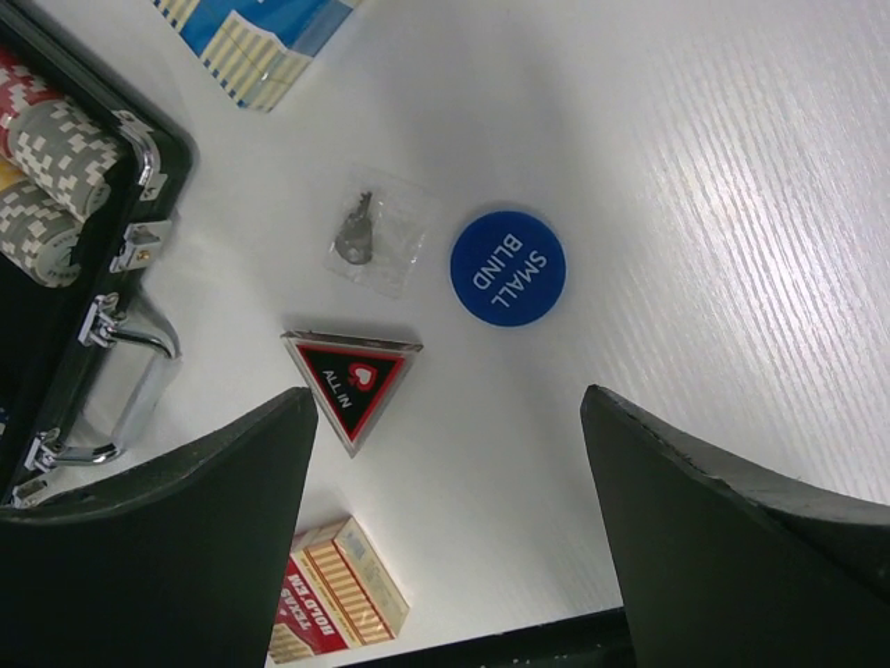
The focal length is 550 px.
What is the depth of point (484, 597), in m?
0.288
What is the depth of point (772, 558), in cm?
6.3
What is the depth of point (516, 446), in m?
0.255
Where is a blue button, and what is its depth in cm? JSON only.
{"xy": [508, 269], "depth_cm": 22.7}
